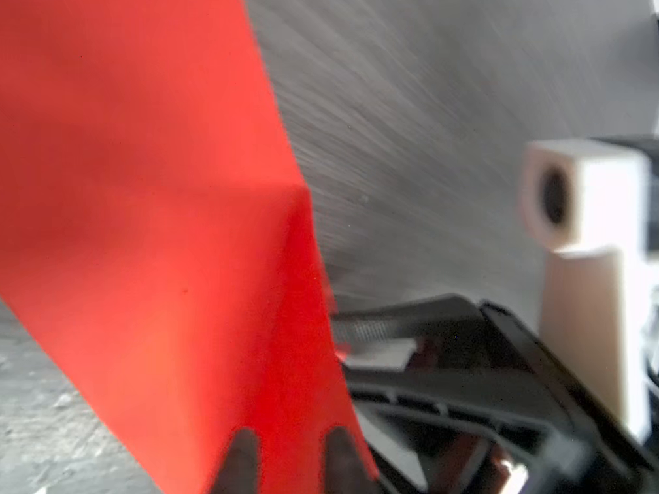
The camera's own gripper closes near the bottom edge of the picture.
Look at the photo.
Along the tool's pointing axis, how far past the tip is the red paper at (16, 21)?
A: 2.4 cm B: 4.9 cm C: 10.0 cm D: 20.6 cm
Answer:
B
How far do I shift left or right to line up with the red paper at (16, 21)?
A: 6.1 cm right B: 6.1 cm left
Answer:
B
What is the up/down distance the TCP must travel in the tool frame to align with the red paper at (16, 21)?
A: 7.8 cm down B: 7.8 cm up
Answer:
B
